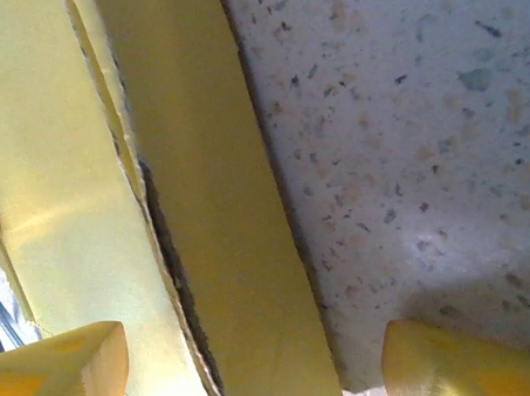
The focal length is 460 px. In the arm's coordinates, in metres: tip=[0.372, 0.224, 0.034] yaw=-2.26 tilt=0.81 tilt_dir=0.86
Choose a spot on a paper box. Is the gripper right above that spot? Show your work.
Paper box: at (36, 76)
Spot straight below the gripper: (254, 343)
Offset right in the picture ≈ -0.078 m
Offset up in the picture ≈ 0.043 m
Picture right, in the arm's axes = (cos(yaw), sin(yaw)) = (cos(-2.26), sin(-2.26)) = (-0.636, -0.772)
Picture up, in the arm's axes = (-sin(yaw), cos(yaw)) = (0.772, -0.636)
Move = offset right · picture right + offset up · picture up = -0.078 · (-0.636, -0.772) + 0.043 · (0.772, -0.636) = (0.083, 0.033) m
Goal = tip + move = (0.372, 0.224) + (0.083, 0.033) = (0.455, 0.257) m
Distance to move = √(0.083² + 0.033²) = 0.089 m
Lined up (within 0.02 m)? 0.089 ≥ 0.02, so no
